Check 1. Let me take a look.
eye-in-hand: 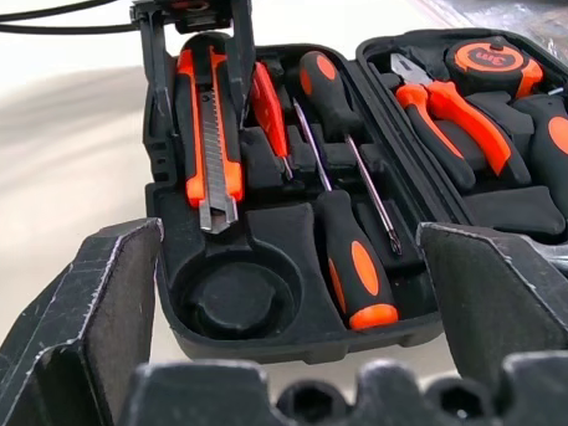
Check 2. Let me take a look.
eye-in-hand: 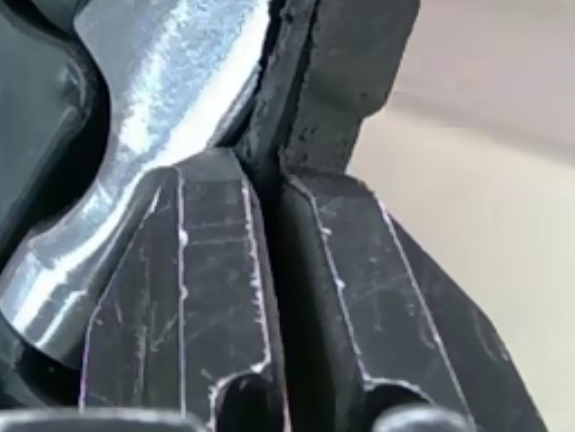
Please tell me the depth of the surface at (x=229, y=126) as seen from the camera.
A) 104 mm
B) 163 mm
A) 104 mm
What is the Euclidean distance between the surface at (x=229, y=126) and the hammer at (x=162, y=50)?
15 mm
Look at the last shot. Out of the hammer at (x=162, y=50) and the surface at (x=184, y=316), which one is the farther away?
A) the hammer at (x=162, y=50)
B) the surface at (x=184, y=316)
A) the hammer at (x=162, y=50)
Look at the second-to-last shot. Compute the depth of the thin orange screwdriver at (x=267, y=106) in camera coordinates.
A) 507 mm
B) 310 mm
B) 310 mm
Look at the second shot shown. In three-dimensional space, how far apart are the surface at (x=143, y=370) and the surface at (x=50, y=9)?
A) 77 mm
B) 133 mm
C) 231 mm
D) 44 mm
A) 77 mm
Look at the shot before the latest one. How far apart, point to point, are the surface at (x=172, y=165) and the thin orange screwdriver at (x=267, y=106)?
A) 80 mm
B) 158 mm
A) 80 mm
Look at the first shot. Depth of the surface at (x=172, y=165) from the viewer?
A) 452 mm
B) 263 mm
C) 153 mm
B) 263 mm
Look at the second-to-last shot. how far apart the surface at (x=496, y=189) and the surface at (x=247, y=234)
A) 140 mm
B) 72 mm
A) 140 mm
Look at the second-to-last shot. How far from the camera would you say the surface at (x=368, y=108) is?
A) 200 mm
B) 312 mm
B) 312 mm
